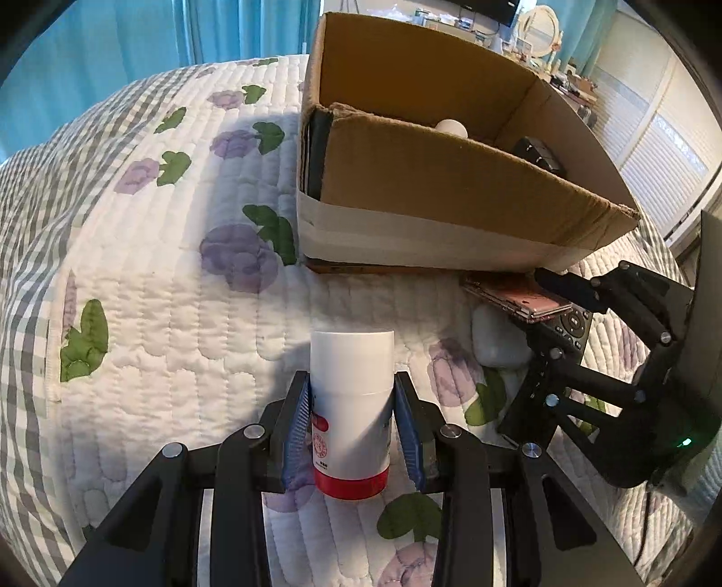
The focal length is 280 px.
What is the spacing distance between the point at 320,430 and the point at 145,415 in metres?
0.086

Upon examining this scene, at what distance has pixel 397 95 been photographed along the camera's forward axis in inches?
7.79

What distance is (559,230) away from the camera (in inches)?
4.47

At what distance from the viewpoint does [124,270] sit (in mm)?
104

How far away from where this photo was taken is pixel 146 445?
0.095 metres

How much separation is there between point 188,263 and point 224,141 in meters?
0.126

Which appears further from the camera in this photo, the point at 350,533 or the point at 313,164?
the point at 350,533

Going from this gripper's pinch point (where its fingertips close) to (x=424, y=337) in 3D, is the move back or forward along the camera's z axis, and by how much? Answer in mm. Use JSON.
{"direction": "forward", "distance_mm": 27}

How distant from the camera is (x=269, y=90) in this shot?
22.0 centimetres

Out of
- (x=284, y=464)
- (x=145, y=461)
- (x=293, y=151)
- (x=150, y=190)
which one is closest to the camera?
(x=284, y=464)

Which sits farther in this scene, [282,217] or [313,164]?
[282,217]

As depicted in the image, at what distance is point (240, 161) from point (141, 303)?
0.125m

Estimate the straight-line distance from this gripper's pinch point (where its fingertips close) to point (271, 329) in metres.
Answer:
0.047

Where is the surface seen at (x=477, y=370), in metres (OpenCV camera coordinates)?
(0.078, 0.038, 0.158)

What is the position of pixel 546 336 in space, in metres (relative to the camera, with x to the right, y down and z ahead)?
(0.110, 0.015, 0.130)

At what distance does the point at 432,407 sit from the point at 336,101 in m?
0.260

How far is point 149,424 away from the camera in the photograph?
0.099m

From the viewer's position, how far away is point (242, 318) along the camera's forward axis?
0.422ft

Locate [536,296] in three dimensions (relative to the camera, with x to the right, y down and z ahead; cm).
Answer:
(11.2, -0.8, 14.2)

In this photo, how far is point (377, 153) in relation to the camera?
3.05 inches

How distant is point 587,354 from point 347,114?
240 mm

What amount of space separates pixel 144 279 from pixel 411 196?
0.128 metres

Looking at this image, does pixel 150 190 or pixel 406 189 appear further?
pixel 150 190

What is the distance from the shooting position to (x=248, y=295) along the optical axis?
0.432 ft

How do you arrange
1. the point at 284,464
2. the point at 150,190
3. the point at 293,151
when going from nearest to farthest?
the point at 284,464 → the point at 150,190 → the point at 293,151

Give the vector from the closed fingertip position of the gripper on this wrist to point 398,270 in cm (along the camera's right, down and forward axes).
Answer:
(2.8, -5.8, 3.4)

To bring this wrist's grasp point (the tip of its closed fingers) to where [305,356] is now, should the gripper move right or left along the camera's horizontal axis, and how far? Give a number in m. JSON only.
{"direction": "left", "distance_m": 0.023}
